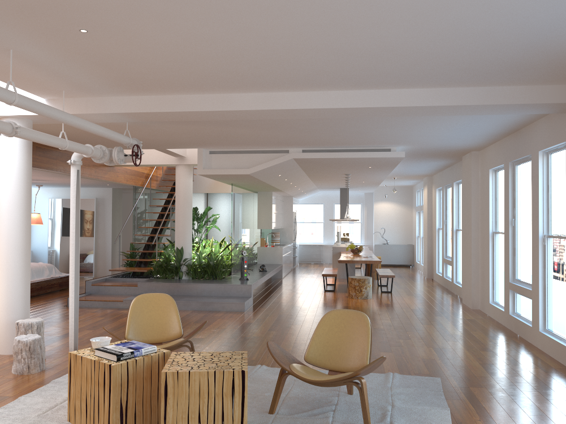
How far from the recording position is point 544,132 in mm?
5761

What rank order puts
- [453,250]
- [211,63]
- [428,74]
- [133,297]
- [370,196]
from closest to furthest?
[211,63] → [428,74] → [133,297] → [453,250] → [370,196]

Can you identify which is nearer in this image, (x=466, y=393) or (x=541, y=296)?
(x=466, y=393)

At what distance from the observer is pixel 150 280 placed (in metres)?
9.28

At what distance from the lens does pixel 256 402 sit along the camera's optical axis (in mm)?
4072

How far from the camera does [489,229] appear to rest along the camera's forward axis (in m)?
7.97

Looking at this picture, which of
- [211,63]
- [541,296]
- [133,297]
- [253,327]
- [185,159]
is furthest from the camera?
[185,159]

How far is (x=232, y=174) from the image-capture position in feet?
27.4

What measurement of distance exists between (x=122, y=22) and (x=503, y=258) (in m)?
6.34

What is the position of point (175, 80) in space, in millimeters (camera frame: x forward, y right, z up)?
(4694, -1010, 1232)

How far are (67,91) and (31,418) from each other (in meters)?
3.12

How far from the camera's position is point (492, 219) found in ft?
26.1

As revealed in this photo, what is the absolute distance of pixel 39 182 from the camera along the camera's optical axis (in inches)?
453

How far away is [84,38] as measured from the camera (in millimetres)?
3632

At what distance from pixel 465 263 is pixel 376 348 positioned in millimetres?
3907

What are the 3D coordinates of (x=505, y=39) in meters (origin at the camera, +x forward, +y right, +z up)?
(3.60, 1.60, 1.24)

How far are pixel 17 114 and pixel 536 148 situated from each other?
595 centimetres

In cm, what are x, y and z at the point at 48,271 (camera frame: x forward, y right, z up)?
(1051, -492, -124)

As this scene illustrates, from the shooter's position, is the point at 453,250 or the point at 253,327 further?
the point at 453,250

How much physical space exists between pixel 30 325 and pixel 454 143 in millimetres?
6285

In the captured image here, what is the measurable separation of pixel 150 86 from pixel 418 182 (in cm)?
1181

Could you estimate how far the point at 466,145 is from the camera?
314 inches

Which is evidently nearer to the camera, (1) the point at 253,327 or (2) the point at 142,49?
(2) the point at 142,49
